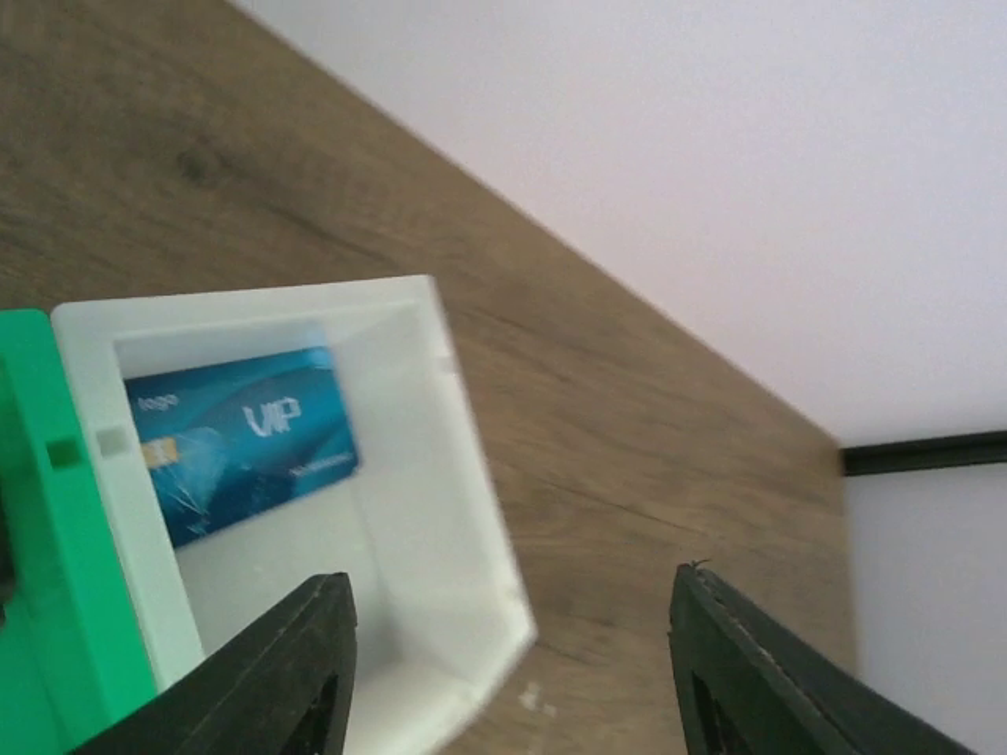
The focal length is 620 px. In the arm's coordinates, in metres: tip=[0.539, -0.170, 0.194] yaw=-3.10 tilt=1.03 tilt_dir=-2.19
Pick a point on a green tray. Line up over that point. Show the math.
Green tray: pixel (74, 667)
Where the gripper would land: (155, 593)
Gap right in the image ≈ -0.032 m
Gap up in the image ≈ -0.017 m
Image right, in the arm's axes = (cos(yaw), sin(yaw)) = (cos(-3.10), sin(-3.10)) = (-0.999, -0.042)
Image up, in the arm's axes = (-sin(yaw), cos(yaw)) = (0.042, -0.999)
Move = gap right × image right + gap up × image up = -0.032 × (-0.999, -0.042) + (-0.017) × (0.042, -0.999) = (0.031, 0.018) m
Target = tip + move = (0.539, -0.170) + (0.031, 0.018) = (0.570, -0.152) m
Length of the move = √(0.031² + 0.018²) = 0.036 m
Lined up before moving (within 0.02 m)? 0.036 ≥ 0.02, so no
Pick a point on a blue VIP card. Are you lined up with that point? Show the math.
Blue VIP card: pixel (246, 436)
Where the gripper would land: (155, 593)
Gap right in the image ≈ 0.017 m
Gap up in the image ≈ 0.055 m
Image right, in the arm's axes = (cos(yaw), sin(yaw)) = (cos(-3.10), sin(-3.10)) = (-0.999, -0.042)
Image up, in the arm's axes = (-sin(yaw), cos(yaw)) = (0.042, -0.999)
Move = gap right × image right + gap up × image up = 0.017 × (-0.999, -0.042) + 0.055 × (0.042, -0.999) = (-0.015, -0.056) m
Target = tip + move = (0.539, -0.170) + (-0.015, -0.056) = (0.524, -0.226) m
Length of the move = √((-0.015)² + (-0.056)²) = 0.058 m
Lined up (within 0.02 m)? 0.058 ≥ 0.02, so no
